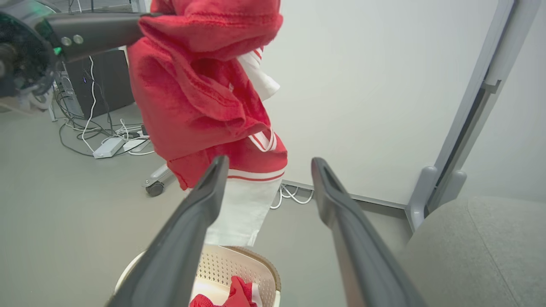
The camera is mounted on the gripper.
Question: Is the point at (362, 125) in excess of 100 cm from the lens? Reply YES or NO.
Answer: NO

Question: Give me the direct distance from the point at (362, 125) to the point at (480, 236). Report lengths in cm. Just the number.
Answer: 39.9

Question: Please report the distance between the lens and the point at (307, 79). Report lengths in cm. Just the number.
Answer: 61.8

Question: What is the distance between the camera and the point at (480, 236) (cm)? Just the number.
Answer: 28.4

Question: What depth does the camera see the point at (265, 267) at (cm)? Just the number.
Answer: 43.7

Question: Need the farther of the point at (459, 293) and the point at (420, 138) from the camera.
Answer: point at (420, 138)

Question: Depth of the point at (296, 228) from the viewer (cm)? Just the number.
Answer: 71.2

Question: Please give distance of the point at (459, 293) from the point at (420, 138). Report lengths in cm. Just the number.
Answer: 44.2

